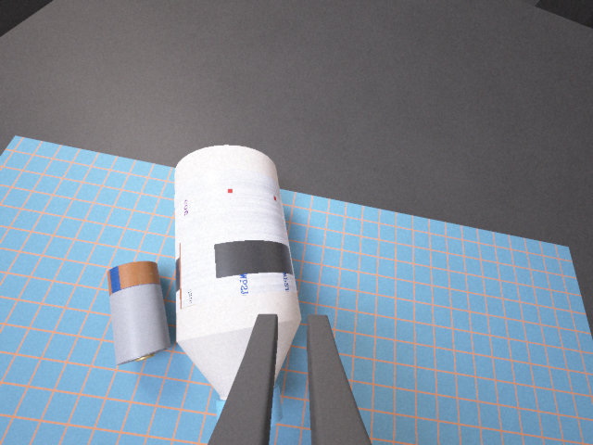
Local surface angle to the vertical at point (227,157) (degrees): 86°
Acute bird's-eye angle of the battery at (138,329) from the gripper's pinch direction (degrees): 70°
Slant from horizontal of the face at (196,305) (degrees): 33°
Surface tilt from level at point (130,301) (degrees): 4°
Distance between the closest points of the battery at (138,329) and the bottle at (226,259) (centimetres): 1.2 cm
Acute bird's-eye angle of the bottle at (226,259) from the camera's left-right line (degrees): 80°
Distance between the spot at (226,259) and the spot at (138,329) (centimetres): 6.5 cm
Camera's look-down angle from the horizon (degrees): 67°
